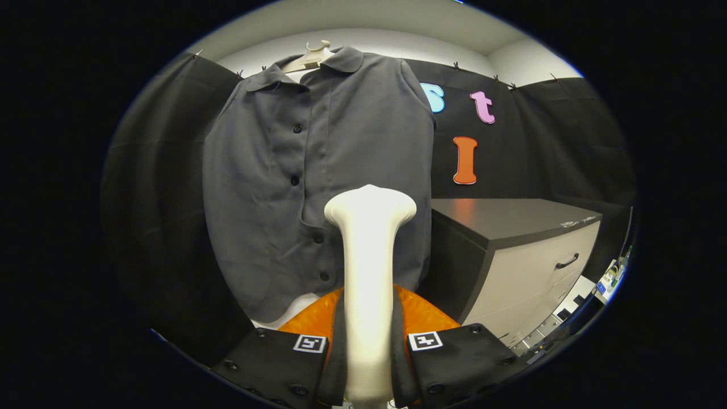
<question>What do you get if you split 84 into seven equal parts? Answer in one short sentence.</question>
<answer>Each part would be 12.</answer>
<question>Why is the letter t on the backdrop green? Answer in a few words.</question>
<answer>It's not green, it's pink.</answer>
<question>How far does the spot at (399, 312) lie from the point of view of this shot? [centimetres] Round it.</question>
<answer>10</answer>
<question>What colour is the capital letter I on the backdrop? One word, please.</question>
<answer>Orange</answer>
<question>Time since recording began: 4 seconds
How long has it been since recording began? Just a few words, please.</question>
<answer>4 seconds</answer>
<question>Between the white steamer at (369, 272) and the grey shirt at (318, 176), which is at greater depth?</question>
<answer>grey shirt</answer>
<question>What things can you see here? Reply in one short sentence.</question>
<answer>I can see a button-up shirt on a hanger, a pale T-shaped tool in a gripper, decorative letters, a cabinet and dark curtains.</answer>
